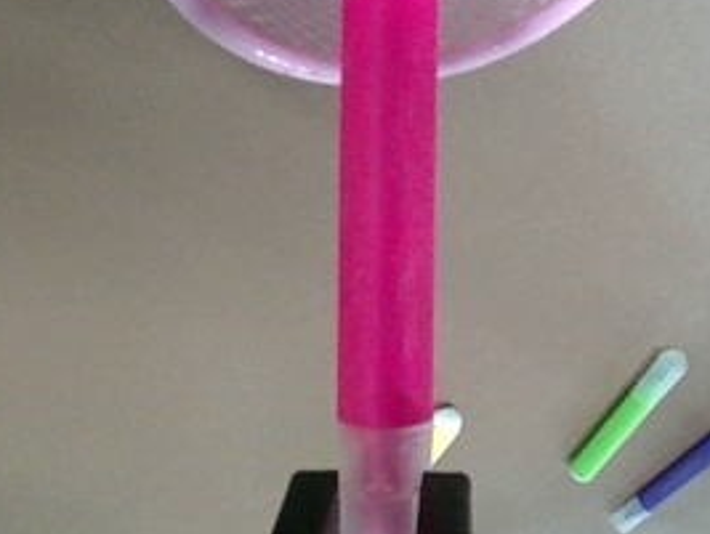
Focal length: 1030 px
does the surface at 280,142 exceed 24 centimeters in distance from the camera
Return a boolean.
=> True
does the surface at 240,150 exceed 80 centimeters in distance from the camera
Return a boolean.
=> False
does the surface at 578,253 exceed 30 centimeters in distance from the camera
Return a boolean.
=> True
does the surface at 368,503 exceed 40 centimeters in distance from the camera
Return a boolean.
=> False
